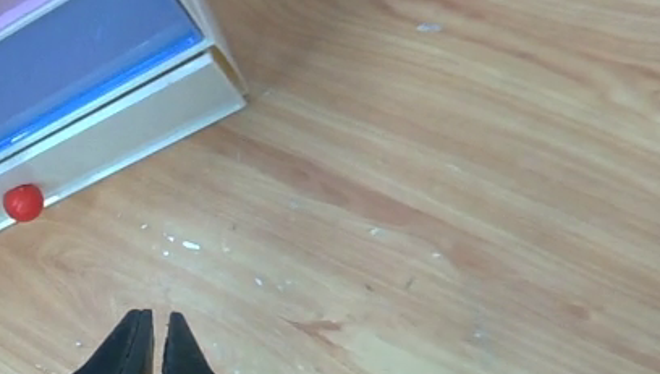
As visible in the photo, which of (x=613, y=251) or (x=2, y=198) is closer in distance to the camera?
(x=2, y=198)

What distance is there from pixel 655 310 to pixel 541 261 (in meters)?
0.049

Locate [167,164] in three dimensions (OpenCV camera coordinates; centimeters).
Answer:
(-8.2, -1.2, 34.6)

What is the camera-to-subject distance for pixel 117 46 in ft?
0.758

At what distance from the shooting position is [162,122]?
1.012ft

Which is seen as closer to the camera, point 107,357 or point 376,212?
point 107,357

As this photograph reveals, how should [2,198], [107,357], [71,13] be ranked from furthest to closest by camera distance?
1. [2,198]
2. [71,13]
3. [107,357]

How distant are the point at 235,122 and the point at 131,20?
0.129 m

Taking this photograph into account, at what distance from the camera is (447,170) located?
33.7 centimetres

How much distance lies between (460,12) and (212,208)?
14.6cm

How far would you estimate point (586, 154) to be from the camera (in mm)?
335

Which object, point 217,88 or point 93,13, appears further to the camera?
point 217,88

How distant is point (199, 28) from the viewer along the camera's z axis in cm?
24.9

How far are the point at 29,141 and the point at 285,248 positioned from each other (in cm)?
13.2

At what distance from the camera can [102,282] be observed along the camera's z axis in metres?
0.341

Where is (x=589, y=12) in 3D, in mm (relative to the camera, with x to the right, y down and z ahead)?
(111, -76, 342)

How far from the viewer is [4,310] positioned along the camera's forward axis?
343 mm

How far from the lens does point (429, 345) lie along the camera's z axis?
0.329 m

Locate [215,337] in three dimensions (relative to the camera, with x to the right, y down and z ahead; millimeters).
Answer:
(-56, 74, 335)

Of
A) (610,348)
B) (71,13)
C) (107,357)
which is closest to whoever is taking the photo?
(107,357)

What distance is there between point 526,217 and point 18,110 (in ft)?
0.730

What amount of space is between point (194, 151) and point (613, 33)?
0.637 feet

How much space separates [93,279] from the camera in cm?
34.2
